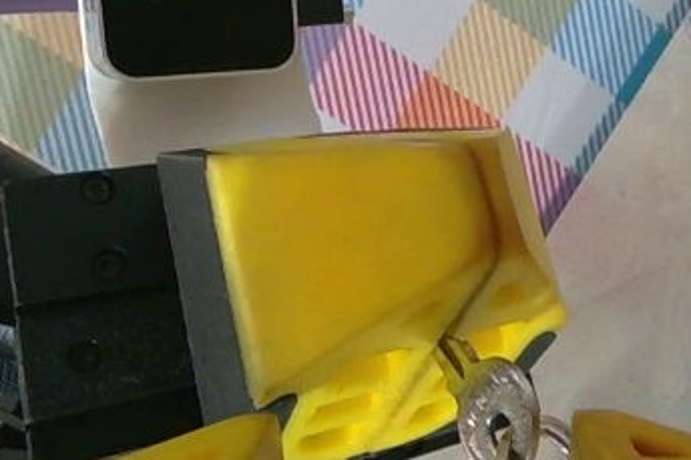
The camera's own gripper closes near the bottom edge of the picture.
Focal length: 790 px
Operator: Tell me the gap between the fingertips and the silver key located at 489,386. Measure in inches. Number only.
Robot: 0.4
